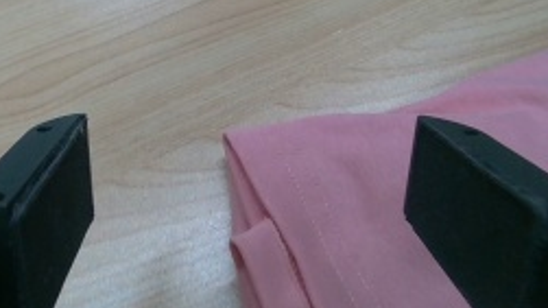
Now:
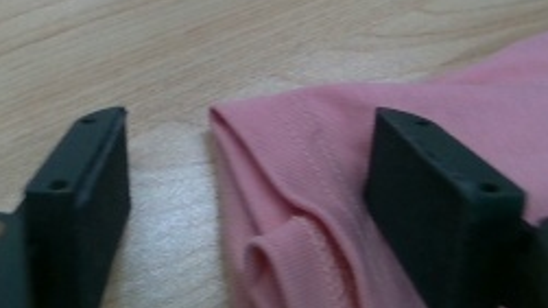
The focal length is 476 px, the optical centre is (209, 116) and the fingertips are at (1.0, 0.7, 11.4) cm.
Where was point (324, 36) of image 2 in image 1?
[320, 71]
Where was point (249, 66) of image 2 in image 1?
[260, 97]
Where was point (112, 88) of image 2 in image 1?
[160, 115]
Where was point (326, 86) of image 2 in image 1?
[314, 111]
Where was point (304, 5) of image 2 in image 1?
[306, 48]
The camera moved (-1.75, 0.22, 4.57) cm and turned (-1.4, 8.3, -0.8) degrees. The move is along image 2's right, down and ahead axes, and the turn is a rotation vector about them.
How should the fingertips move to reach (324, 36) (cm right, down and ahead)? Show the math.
Match in image 1: (320, 71)
Lens distortion: small
Without the rotation = (320, 71) rotated by (1.4, -8.3, 0.8) degrees = (250, 61)
Shift in x = 250 - 324 = -74 px
Pixels from centre = 250 - 209 = 41 px
Depth = (focal length · move right - pixels from centre · move ahead) / shift = (476 · (-1.75) - 41 · 4.57) / (-74) = (-833 - 187.37) / (-74) = -1020.37 / (-74) = 13.8 cm
Right of the camera = (x - centre x) · depth / focal length = (324 - 209) · 13.8 / 476 = 3.3 cm
Down from the camera = (y - centre y) · depth / focal length = (36 - 116) · 13.8 / 476 = -2.3 cm
Offset = (right, down, depth) - fingertips = (3.3, -2.3, 13.8) - (1.0, 0.7, 11.4) = (2.3, -3.0, 2.4) cm
Would closing now pinch that exact spot? no
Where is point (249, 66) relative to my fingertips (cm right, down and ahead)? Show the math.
Match in image 1: (260, 97)
Lens distortion: small
Without the rotation = (260, 97) rotated by (1.4, -8.3, 0.8) degrees = (191, 86)
Shift in x = 191 - 249 = -58 px
Pixels from centre = 191 - 209 = -18 px
Depth = (focal length · move right - pixels from centre · move ahead) / shift = (476 · (-1.75) - (-18) · 4.57) / (-58) = (-833 - (-82.26)) / (-58) = -750.74 / (-58) = 12.9 cm
Right of the camera = (x - centre x) · depth / focal length = (249 - 209) · 12.9 / 476 = 1.1 cm
Down from the camera = (y - centre y) · depth / focal length = (66 - 116) · 12.9 / 476 = -1.4 cm
Offset = (right, down, depth) - fingertips = (1.1, -1.4, 12.9) - (1.0, 0.7, 11.4) = (0.1, -2.1, 1.5) cm
Would closing now pinch that exact spot? no
